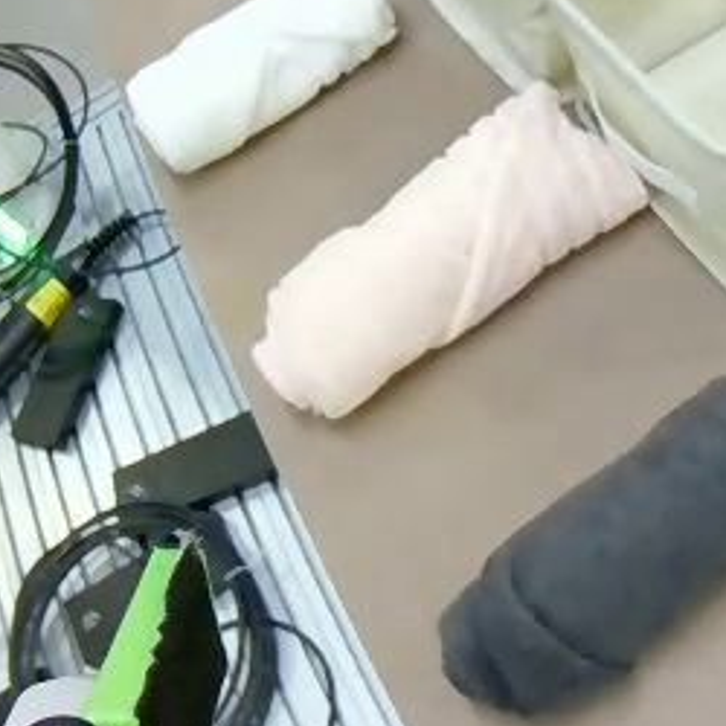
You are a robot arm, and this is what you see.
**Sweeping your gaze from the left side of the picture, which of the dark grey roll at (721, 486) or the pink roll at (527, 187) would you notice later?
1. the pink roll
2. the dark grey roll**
2

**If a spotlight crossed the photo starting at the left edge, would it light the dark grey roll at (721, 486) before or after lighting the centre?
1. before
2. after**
2

